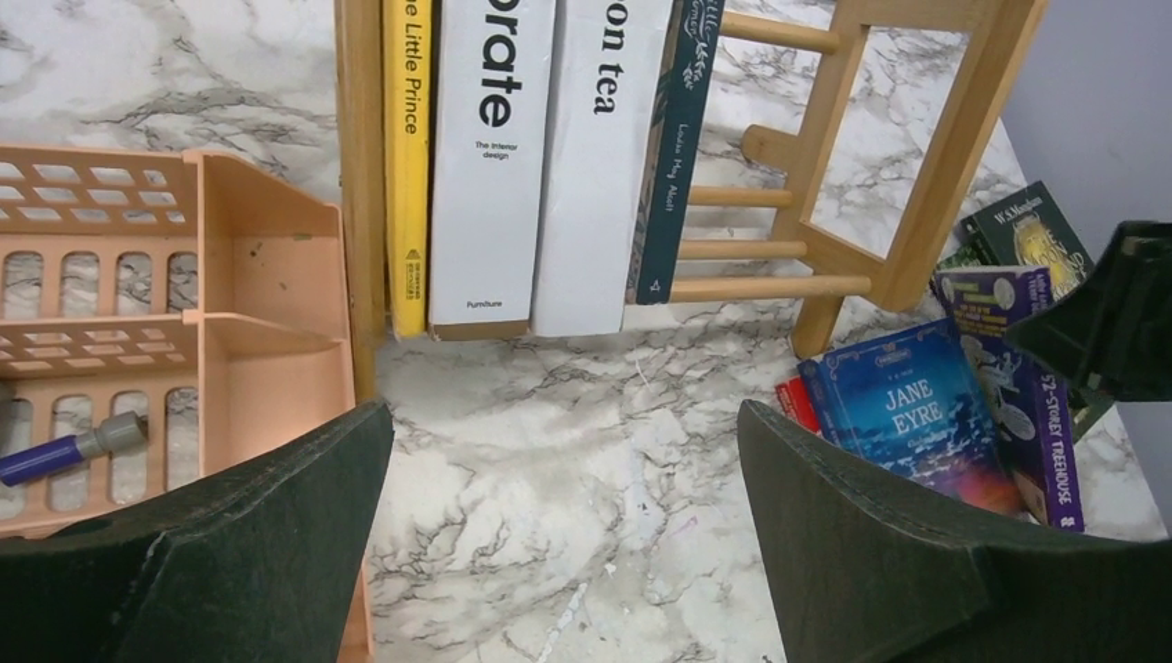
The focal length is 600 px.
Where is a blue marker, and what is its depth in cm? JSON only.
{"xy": [119, 434], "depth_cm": 29.3}
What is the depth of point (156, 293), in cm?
33.3
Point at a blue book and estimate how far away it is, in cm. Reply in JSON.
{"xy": [893, 387], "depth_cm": 46.4}
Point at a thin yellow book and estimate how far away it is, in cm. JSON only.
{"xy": [404, 155], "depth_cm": 21.7}
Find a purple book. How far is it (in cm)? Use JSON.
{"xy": [994, 296], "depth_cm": 44.0}
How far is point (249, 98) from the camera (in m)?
0.388
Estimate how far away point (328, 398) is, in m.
0.322
